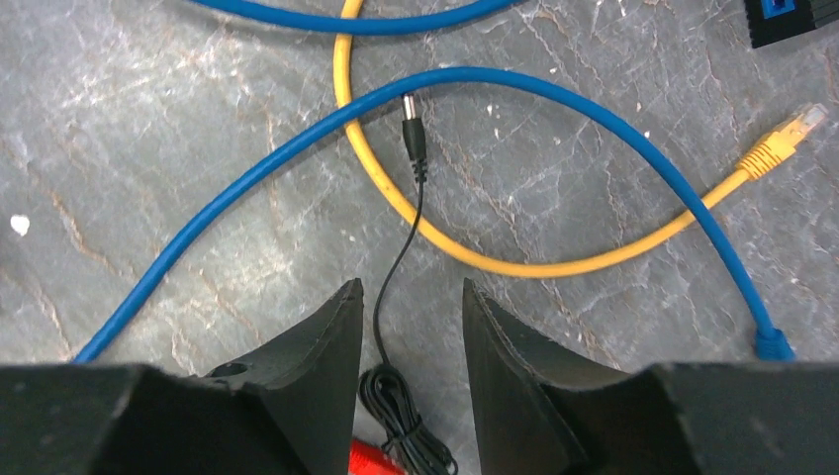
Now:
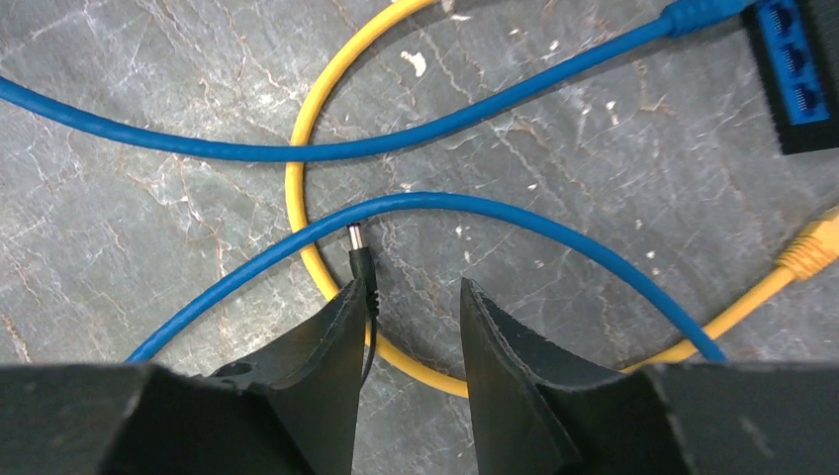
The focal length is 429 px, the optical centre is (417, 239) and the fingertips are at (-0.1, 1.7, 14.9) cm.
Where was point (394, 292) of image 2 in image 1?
[432, 165]
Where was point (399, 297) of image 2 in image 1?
[437, 170]
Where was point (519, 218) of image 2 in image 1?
[549, 90]
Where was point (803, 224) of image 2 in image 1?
[764, 110]
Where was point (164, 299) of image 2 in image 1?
[215, 173]
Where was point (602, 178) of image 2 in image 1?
[610, 65]
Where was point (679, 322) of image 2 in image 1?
[679, 188]
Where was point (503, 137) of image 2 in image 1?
[529, 23]
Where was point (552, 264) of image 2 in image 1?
[568, 141]
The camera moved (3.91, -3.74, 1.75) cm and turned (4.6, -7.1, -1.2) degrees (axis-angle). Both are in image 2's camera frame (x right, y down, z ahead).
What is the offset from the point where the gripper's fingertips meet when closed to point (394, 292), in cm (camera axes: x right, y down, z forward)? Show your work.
In image 1: (432, 165)
Lens distortion: small
Corrected for the turn = (432, 165) rotated by (-4.6, 7.1, 1.2) degrees = (487, 200)
Disparity in x = 487 - 394 = 93 px
Pixels from centre = 487 - 417 = 70 px
Depth = (focal length × move right - pixels from centre × move ahead) / disparity = (429 × 3.91 - 70 × 1.75) / 93 = (1677.39 - 122.5) / 93 = 1554.89 / 93 = 16.7 cm
Right of the camera = (x - centre x) × depth / focal length = (394 - 417) × 16.7 / 429 = -0.9 cm
Down from the camera = (y - centre y) × depth / focal length = (292 - 239) × 16.7 / 429 = 2.1 cm
From the fingertips = (right, down, depth) - fingertips = (-0.9, 2.1, 16.7) - (-0.1, 1.7, 14.9) = (-0.8, 0.4, 1.8) cm
Is that point where the fingertips would close? maybe
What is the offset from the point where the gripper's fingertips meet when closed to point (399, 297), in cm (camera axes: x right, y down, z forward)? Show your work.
In image 1: (437, 170)
Lens distortion: small
Corrected for the turn = (437, 170) rotated by (-4.6, 7.1, 1.2) degrees = (492, 205)
Disparity in x = 492 - 399 = 93 px
Pixels from centre = 492 - 417 = 75 px
Depth = (focal length × move right - pixels from centre × move ahead) / disparity = (429 × 3.91 - 75 × 1.75) / 93 = (1677.39 - 131.25) / 93 = 1546.14 / 93 = 16.6 cm
Right of the camera = (x - centre x) × depth / focal length = (399 - 417) × 16.6 / 429 = -0.7 cm
Down from the camera = (y - centre y) × depth / focal length = (297 - 239) × 16.6 / 429 = 2.2 cm
From the fingertips = (right, down, depth) - fingertips = (-0.7, 2.2, 16.6) - (-0.1, 1.7, 14.9) = (-0.6, 0.5, 1.7) cm
Is that point where the fingertips would close? maybe
